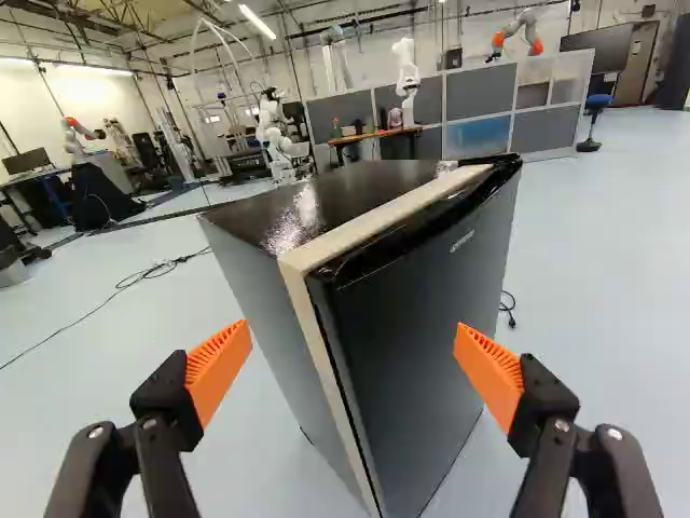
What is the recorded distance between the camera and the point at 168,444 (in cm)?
9.4

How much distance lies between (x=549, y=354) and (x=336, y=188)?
3.436 feet

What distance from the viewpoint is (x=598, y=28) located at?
5786mm

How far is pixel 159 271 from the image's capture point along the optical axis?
225.0 centimetres

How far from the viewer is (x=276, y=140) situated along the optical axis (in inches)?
94.26

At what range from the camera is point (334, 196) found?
44.0 cm

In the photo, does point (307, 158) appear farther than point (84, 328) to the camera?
Yes

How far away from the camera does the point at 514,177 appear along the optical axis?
0.45 meters

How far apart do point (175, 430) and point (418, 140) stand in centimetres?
378.6

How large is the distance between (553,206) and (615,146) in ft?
8.70

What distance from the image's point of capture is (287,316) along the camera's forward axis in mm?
348

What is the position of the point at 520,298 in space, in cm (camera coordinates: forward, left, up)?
(128.3, -81.8, -13.2)

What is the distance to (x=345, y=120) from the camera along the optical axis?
9.964ft

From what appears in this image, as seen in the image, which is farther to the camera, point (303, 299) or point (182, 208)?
point (182, 208)

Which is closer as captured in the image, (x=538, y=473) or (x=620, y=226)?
(x=538, y=473)

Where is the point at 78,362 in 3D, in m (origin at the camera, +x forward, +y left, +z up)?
(1.358, 1.526, -0.491)

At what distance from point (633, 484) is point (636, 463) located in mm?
11

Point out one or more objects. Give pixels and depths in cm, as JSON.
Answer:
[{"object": "fridge", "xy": [415, 313], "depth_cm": 33.4}]
